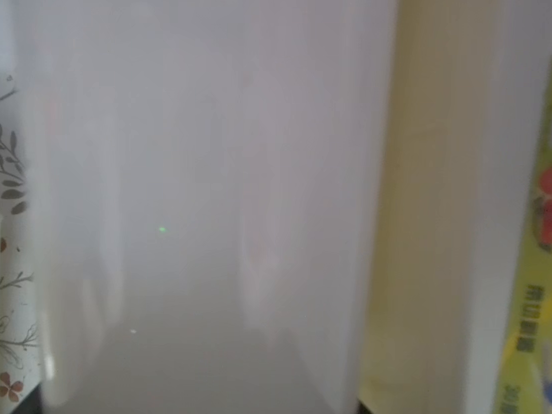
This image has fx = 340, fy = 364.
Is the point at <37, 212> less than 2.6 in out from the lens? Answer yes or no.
No.
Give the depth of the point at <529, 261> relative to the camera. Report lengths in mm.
105 mm.
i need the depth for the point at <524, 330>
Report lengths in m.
0.107 m.
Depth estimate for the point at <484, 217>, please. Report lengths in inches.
4.1 in.
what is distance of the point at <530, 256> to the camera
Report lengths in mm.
104 mm.
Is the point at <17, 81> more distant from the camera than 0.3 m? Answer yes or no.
No.
